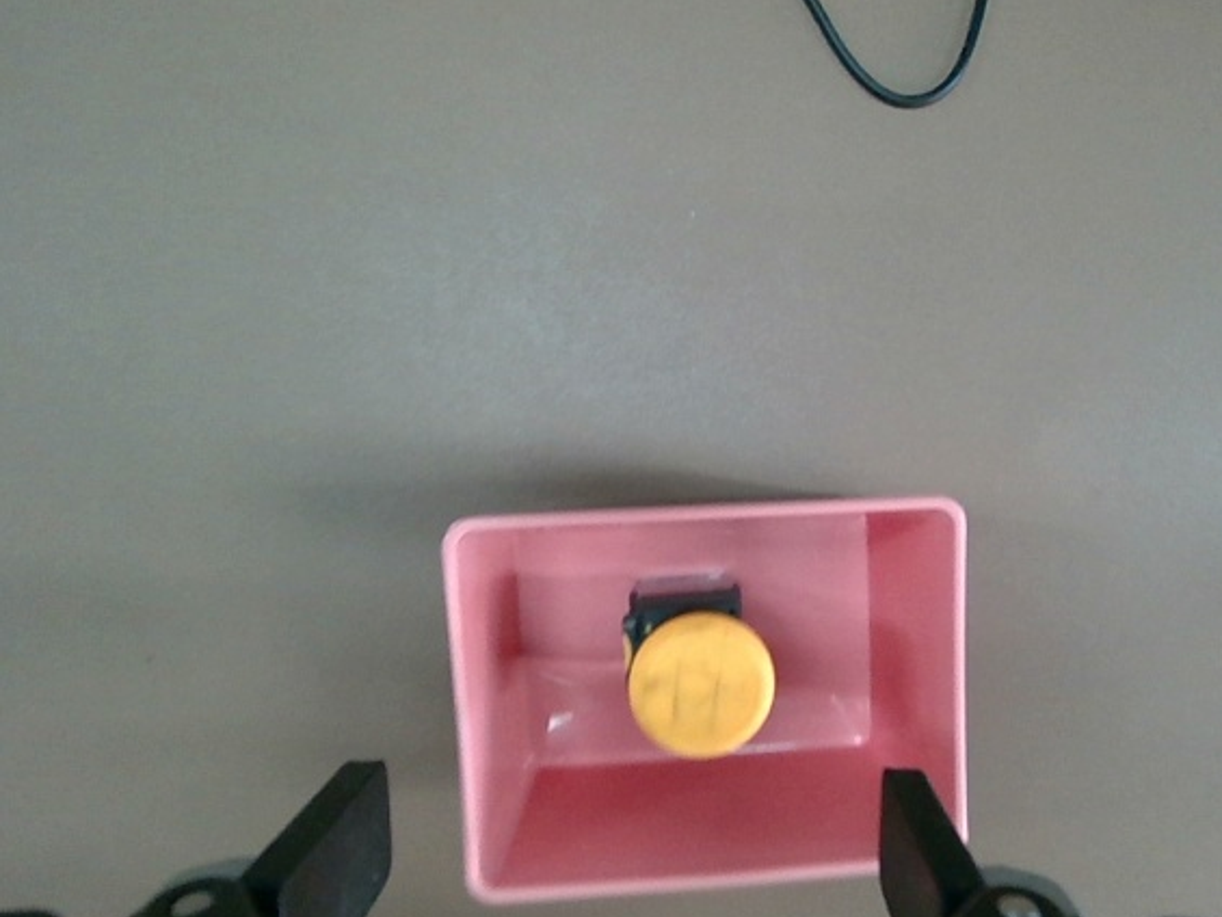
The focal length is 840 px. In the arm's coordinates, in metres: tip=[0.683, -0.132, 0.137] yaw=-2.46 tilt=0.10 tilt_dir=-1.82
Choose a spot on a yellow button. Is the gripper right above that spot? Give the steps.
Yellow button: pixel (701, 682)
Where the gripper would land: (637, 698)
Offset right in the picture ≈ 0.017 m
Offset up in the picture ≈ 0.004 m
Picture right, in the arm's axes = (cos(yaw), sin(yaw)) = (cos(-2.46), sin(-2.46)) = (-0.777, -0.630)
Picture up, in the arm's axes = (-sin(yaw), cos(yaw)) = (0.630, -0.777)
Move = offset right × picture right + offset up × picture up = 0.017 × (-0.777, -0.630) + 0.004 × (0.630, -0.777) = (-0.011, -0.014) m
New position = tip + move = (0.683, -0.132) + (-0.011, -0.014) = (0.672, -0.146) m
Distance to move = √((-0.011)² + (-0.014)²) = 0.018 m
Lined up (within 0.02 m)? 0.018 < 0.02, so yes
